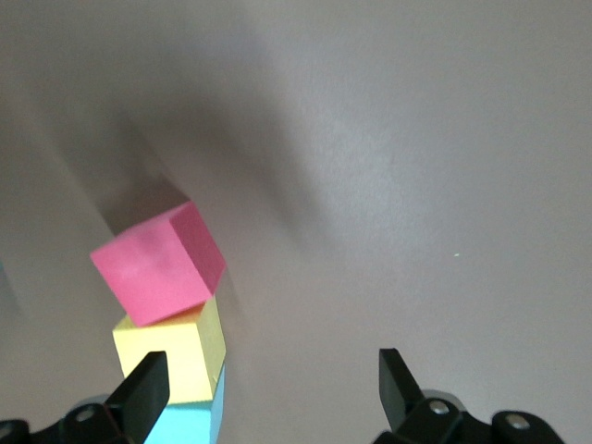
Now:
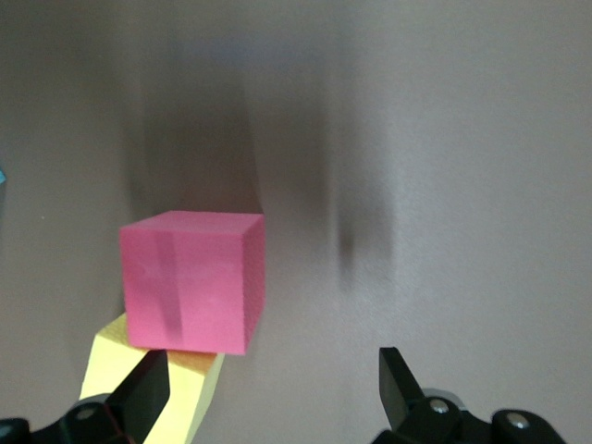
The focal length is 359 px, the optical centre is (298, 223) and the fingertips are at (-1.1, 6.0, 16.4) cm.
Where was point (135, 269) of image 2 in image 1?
[114, 277]
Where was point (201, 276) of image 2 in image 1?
[158, 259]
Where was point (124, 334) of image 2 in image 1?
[132, 323]
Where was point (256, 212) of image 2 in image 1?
[185, 201]
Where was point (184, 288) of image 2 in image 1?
[151, 272]
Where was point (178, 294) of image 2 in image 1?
[150, 278]
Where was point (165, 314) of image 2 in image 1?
[148, 295]
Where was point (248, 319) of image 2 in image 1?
[204, 273]
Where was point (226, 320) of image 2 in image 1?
[188, 280]
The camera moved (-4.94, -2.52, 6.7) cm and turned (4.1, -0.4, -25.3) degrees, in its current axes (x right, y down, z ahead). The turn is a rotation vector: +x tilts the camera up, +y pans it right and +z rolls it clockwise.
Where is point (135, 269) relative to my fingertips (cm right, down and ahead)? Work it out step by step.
Same point in image 1: (114, 277)
Lens distortion: small
Corrected for the turn = (114, 277) rotated by (-4.1, 0.4, 25.3) degrees = (105, 219)
Disparity in y = 219 - 269 = -50 px
Pixels from centre = 219 - 223 = -4 px
Depth = (focal length · move down - pixels from centre · move ahead) / disparity = (359 · (-2.52) - (-4) · 6.7) / (-50) = (-904.68 - (-26.8)) / (-50) = -877.88 / (-50) = 17.6 cm
Right of the camera = (x - centre x) · depth / focal length = (135 - 298) · 17.6 / 359 = -8.0 cm
Down from the camera = (y - centre y) · depth / focal length = (269 - 223) · 17.6 / 359 = 2.3 cm
From the fingertips = (right, down, depth) - fingertips = (-8.0, 2.3, 17.6) - (-1.1, 6.0, 16.4) = (-6.9, -3.7, 1.2) cm
Between the fingers? no
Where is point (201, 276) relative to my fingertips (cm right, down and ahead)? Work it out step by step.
Same point in image 1: (158, 259)
Lens distortion: small
Corrected for the turn = (158, 259) rotated by (-4.1, 0.4, 25.3) degrees = (153, 221)
Disparity in y = 221 - 276 = -55 px
Pixels from centre = 221 - 223 = -2 px
Depth = (focal length · move down - pixels from centre · move ahead) / disparity = (359 · (-2.52) - (-2) · 6.7) / (-55) = (-904.68 - (-13.4)) / (-55) = -891.28 / (-55) = 16.2 cm
Right of the camera = (x - centre x) · depth / focal length = (201 - 298) · 16.2 / 359 = -4.4 cm
Down from the camera = (y - centre y) · depth / focal length = (276 - 223) · 16.2 / 359 = 2.4 cm
From the fingertips = (right, down, depth) - fingertips = (-4.4, 2.4, 16.2) - (-1.1, 6.0, 16.4) = (-3.3, -3.6, -0.2) cm
Between the fingers? no
